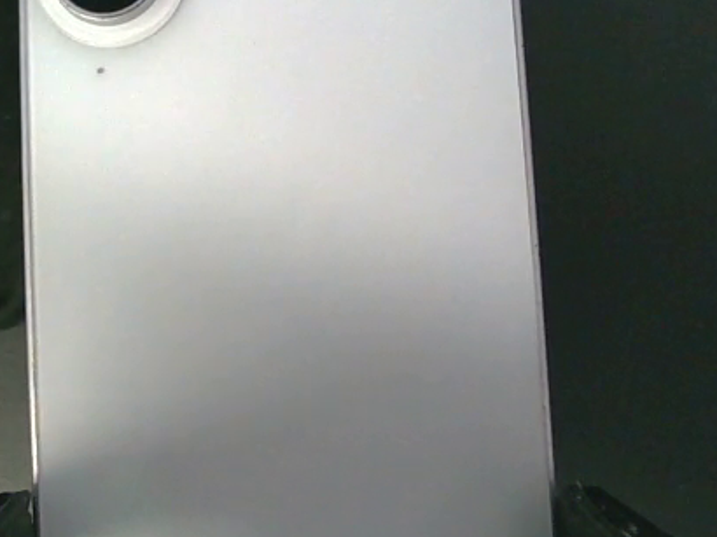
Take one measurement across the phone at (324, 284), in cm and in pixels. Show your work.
True size ≈ 6.7 cm
Endpoints: (29, 298), (537, 274)
Size in pixels = √((537 - 29)² + (298 - 274)²) = 509 px
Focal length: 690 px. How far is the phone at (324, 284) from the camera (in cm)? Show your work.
Depth = focal length · true size / size in pixels = 690 · 6.7 / 509 = 9.1 cm
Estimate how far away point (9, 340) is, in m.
0.163
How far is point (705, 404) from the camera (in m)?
0.153
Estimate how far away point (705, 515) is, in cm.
15.3
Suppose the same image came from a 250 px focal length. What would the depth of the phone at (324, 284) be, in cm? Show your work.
Depth = focal length · true size / size in pixels = 250 · 6.7 / 509 = 3.3 cm
